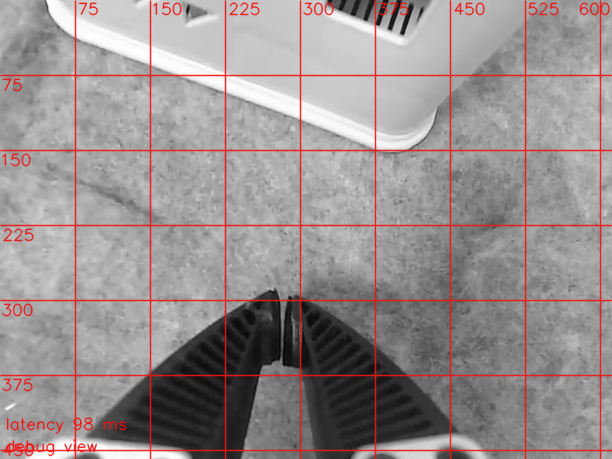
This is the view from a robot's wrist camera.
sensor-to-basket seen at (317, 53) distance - 13 cm.
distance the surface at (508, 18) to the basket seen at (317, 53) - 5 cm.
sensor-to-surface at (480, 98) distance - 18 cm.
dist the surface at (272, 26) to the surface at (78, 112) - 8 cm.
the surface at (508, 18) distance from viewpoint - 10 cm.
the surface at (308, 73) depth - 14 cm.
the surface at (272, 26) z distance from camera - 12 cm.
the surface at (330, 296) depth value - 15 cm.
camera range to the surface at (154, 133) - 16 cm.
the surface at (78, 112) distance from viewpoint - 15 cm.
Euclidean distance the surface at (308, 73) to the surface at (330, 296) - 7 cm.
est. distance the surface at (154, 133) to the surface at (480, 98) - 12 cm.
